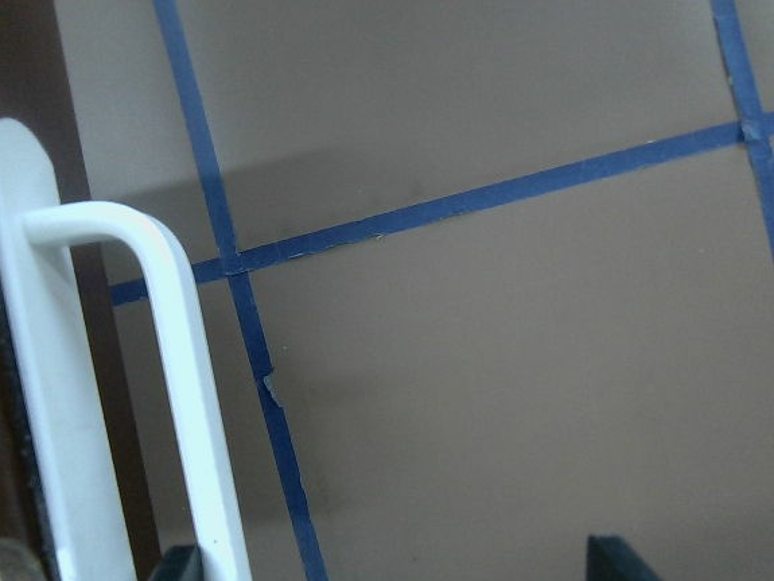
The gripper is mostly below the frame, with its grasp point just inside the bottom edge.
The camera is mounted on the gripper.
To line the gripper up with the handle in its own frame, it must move 8.2 cm up.
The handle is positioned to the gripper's left.
